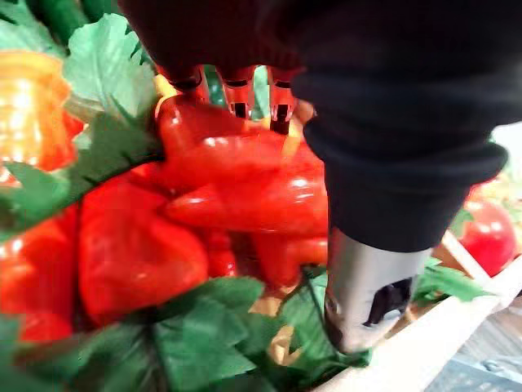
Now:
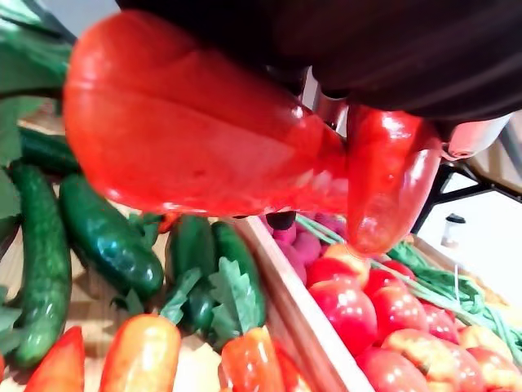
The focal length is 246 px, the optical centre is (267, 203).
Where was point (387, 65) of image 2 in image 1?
on the gripper
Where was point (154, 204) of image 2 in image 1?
moved
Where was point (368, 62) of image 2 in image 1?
on the gripper
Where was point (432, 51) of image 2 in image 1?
on the gripper
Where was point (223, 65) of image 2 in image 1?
moved
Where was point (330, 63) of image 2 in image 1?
on the gripper
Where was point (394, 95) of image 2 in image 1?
on the gripper
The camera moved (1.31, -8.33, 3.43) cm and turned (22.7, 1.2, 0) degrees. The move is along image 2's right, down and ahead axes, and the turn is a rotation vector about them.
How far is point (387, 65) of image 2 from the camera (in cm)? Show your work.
Same point in image 1: it moves with the camera, so can't triangulate
Depth by eye ≈ 5.8 cm
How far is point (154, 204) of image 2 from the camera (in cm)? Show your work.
Same point in image 1: it moved, so can't triangulate
Depth by eye ≈ 7.1 cm
